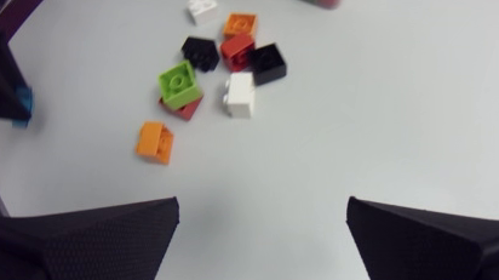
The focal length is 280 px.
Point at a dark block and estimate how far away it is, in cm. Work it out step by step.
Location: (268, 63)
Opposite edges: (252, 68), (282, 59)
Apparent size = √((282 − 252)² + (68 − 59)²) = 31 px
Real size ≈ 3.1 cm
Distance = focal length × real size / apparent size = 280 × 3.1 / 31 = 28.0 cm
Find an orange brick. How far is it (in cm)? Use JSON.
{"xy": [154, 142], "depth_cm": 22.8}
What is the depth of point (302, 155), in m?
0.249
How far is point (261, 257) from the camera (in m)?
0.217
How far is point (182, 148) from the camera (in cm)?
25.8
